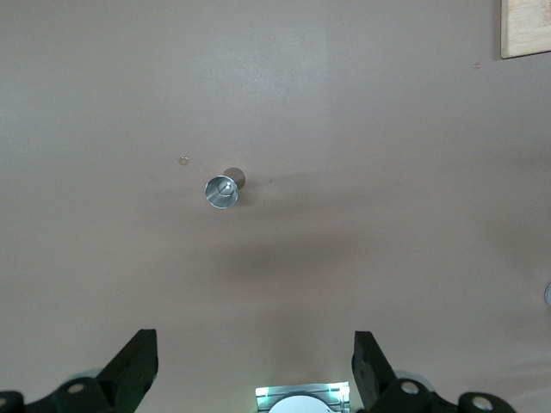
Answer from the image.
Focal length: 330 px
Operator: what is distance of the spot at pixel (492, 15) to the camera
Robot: That's 20.3 in.
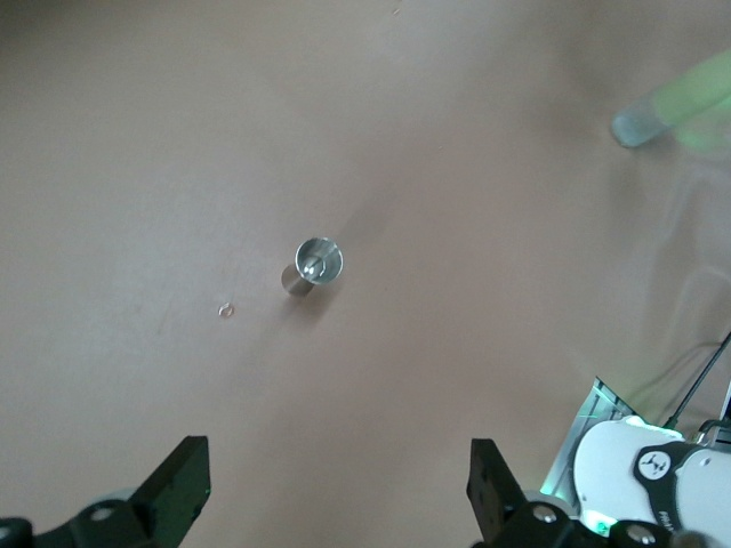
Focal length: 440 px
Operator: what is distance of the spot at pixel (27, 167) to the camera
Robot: That's 18.4 in.
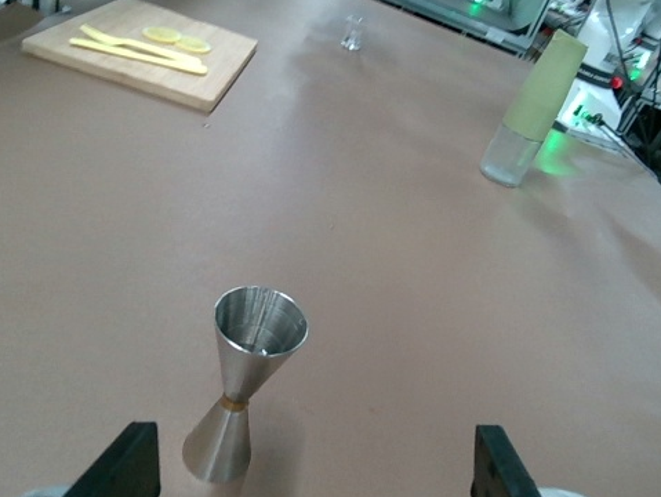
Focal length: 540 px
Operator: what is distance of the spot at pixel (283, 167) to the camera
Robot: That's 25.5 in.
